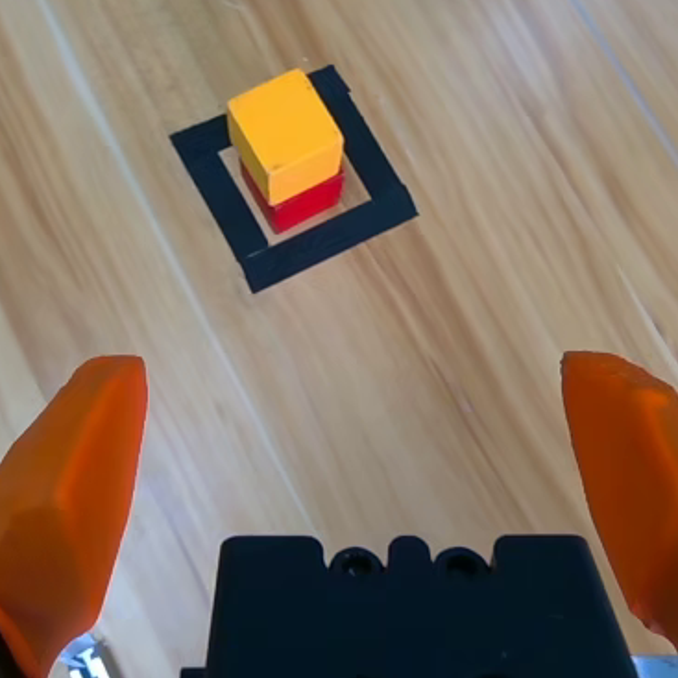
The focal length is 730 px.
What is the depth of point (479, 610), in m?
0.074
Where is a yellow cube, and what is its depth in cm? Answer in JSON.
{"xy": [287, 139], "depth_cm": 31.9}
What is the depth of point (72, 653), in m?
0.338
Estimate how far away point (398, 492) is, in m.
0.371
